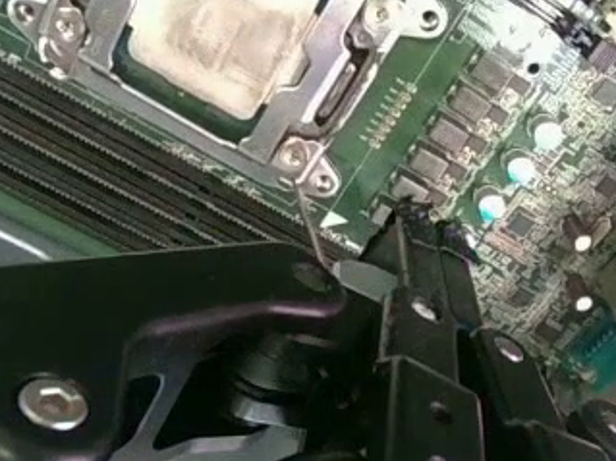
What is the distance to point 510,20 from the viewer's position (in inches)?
8.12

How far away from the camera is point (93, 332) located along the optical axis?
0.082m

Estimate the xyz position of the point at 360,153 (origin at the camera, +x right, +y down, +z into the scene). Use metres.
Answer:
(0.016, -0.022, 0.227)

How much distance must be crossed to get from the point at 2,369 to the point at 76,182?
6.79 inches

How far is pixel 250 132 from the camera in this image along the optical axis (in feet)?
0.730

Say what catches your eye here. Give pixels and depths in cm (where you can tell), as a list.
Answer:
- thin wire locking lever (315,232)
- cpu cover (338,54): 20.9 cm

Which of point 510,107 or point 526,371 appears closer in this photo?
point 526,371

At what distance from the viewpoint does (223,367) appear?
10.6 cm

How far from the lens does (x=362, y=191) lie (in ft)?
0.764

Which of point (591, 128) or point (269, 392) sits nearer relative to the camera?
point (269, 392)

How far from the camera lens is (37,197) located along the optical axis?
24.1cm

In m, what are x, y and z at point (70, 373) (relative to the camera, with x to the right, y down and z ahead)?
(-0.023, 0.014, 0.075)

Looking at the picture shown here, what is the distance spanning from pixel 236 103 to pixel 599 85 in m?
0.101

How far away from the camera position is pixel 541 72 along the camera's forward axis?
0.212 metres

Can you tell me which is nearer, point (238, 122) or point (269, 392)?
point (269, 392)

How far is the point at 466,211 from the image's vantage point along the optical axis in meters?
0.232

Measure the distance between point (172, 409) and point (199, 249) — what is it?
22 mm

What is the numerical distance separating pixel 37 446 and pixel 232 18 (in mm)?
158
